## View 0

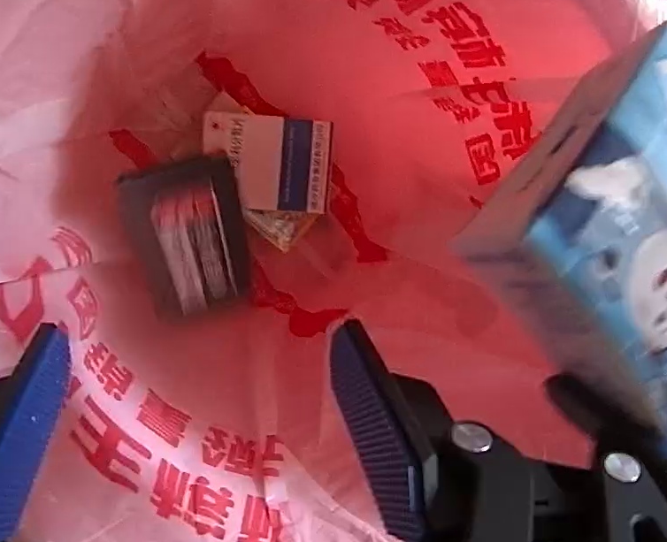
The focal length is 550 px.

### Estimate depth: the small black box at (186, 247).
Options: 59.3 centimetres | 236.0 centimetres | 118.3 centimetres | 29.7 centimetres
29.7 centimetres

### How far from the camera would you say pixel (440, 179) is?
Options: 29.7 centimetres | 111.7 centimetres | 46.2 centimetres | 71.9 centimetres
29.7 centimetres

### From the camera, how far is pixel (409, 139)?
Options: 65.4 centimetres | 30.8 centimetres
30.8 centimetres

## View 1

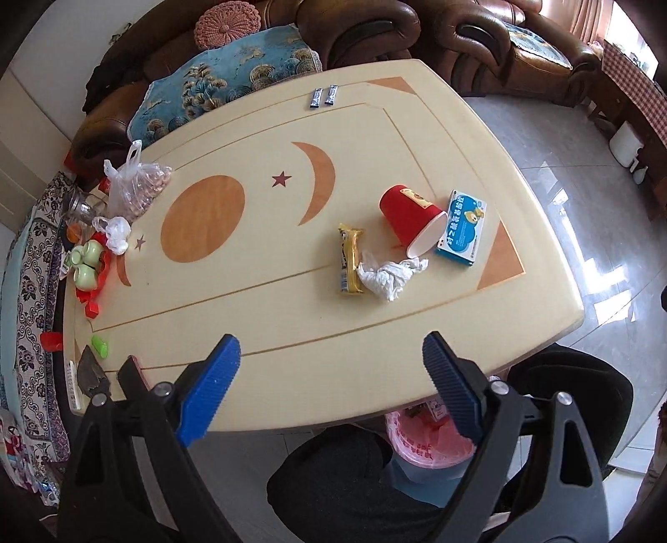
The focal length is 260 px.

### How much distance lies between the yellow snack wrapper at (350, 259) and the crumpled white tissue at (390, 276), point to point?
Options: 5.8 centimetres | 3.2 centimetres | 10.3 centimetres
5.8 centimetres

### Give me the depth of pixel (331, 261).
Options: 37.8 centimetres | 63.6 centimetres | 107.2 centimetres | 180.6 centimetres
37.8 centimetres

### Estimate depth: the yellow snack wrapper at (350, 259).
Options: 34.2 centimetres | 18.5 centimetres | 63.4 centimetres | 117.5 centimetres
34.2 centimetres

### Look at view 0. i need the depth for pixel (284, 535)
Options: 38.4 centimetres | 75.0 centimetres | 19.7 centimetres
19.7 centimetres

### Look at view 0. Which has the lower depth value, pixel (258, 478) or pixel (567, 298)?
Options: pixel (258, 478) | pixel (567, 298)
pixel (567, 298)

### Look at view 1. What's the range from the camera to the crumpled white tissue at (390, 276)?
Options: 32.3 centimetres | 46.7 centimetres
32.3 centimetres

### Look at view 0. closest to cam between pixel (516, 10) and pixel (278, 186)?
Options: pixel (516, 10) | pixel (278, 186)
pixel (516, 10)

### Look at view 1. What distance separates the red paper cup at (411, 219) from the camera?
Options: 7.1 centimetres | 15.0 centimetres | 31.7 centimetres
31.7 centimetres

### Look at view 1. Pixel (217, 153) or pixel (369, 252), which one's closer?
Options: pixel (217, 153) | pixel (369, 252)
pixel (369, 252)

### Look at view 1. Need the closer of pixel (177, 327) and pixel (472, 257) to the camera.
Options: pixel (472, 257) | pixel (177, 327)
pixel (472, 257)

